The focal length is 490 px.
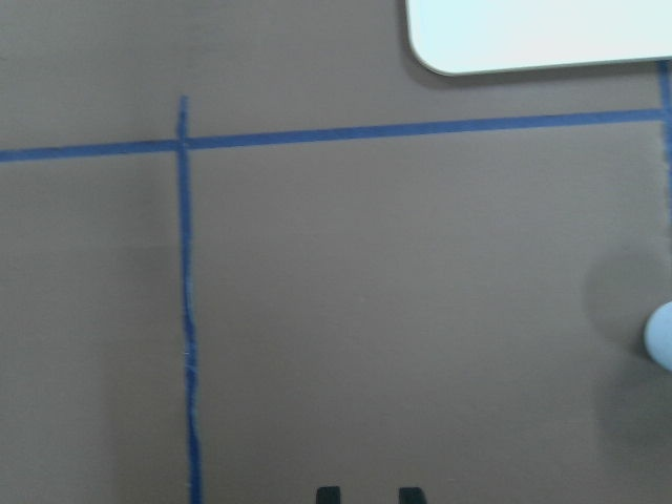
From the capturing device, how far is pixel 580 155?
400 mm

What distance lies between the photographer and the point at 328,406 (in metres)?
0.389

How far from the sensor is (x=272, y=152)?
0.395 m

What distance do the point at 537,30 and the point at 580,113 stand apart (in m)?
0.077

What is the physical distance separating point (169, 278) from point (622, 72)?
0.407 meters

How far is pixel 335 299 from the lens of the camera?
39.2 centimetres

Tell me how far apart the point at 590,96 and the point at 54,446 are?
51.7 cm

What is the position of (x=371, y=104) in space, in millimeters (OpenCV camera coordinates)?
(28, -123, 398)

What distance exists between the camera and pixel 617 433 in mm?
393

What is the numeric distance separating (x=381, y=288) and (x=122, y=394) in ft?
0.729

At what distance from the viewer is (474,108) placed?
400mm

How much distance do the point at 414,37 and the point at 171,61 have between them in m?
0.198

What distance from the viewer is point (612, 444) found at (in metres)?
0.392

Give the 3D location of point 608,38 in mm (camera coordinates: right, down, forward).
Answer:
(225, -179, 402)

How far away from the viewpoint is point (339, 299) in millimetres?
392

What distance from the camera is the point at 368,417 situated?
39.0 cm

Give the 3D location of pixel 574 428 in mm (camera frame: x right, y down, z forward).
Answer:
(192, 140, 392)

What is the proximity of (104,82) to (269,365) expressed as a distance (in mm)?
265
